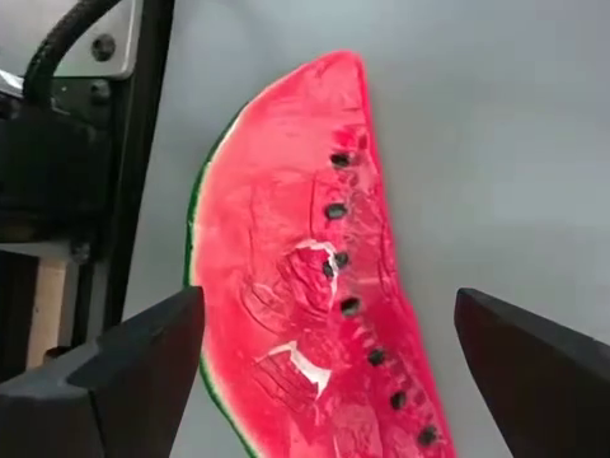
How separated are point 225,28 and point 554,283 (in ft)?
0.462

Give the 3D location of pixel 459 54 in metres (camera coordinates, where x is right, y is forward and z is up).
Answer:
(0.049, 0.131, 0.055)

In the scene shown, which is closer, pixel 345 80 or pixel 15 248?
pixel 345 80

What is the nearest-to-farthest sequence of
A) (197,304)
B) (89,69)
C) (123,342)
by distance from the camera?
1. (123,342)
2. (197,304)
3. (89,69)

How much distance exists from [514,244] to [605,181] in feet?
0.101

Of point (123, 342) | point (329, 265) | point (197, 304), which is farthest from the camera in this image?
point (329, 265)

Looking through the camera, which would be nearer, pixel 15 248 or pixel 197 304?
pixel 197 304

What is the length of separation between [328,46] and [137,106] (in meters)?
0.071

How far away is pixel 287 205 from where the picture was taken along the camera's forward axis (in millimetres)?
119

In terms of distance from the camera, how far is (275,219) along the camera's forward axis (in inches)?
4.64

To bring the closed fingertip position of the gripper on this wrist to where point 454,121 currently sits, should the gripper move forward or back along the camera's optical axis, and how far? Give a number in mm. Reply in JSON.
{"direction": "forward", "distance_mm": 22}

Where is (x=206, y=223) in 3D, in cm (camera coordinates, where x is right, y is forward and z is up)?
(-2.7, 11.3, 0.2)

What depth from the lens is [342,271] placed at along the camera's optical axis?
0.391ft

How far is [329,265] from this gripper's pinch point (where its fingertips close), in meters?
0.013

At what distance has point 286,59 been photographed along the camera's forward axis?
0.146 meters

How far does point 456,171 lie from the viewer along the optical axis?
13.1 centimetres

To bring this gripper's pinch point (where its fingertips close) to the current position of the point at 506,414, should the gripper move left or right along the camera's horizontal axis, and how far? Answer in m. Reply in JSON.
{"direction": "right", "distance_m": 0.035}

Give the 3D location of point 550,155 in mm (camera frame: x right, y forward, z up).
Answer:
(74, 125, 22)

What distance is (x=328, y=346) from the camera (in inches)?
4.52

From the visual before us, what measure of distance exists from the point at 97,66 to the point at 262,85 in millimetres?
57

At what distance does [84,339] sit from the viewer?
147mm

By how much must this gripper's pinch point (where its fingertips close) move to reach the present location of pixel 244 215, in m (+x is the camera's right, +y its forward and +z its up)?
(-0.024, 0.007, 0.024)

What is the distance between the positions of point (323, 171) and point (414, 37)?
0.183ft

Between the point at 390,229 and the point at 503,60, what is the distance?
0.206 ft

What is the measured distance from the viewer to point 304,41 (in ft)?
0.474

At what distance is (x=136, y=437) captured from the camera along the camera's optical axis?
0.070 meters

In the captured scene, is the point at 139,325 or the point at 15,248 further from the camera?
the point at 15,248
